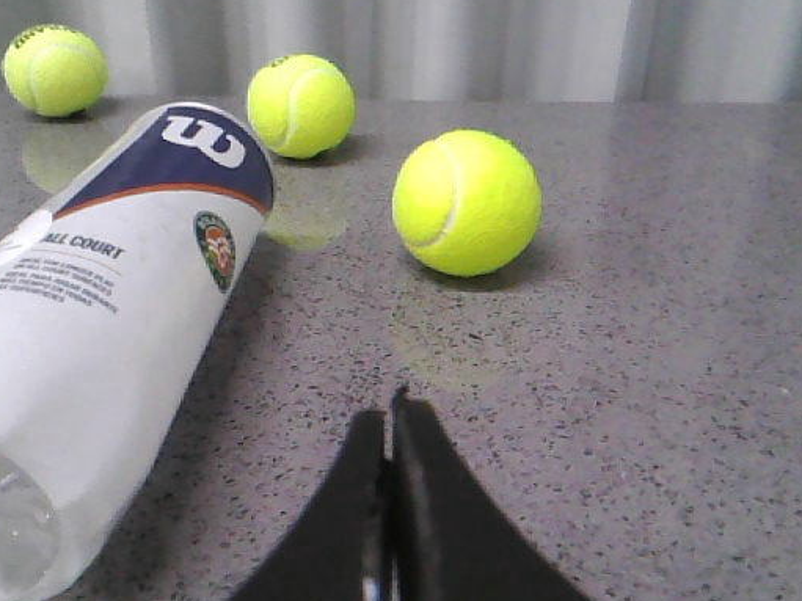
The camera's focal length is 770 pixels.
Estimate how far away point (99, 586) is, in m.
0.209
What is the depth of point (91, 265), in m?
0.218
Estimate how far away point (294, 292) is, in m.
0.348
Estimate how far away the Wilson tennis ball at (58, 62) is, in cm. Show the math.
Actual size ≈ 6.3 cm
Endpoints: (35, 110), (75, 30)
Apparent size = √((75 − 35)² + (110 − 30)²) = 89 px
Distance = focal length × actual size / apparent size = 770 × 6.3 / 89 = 54.5 cm
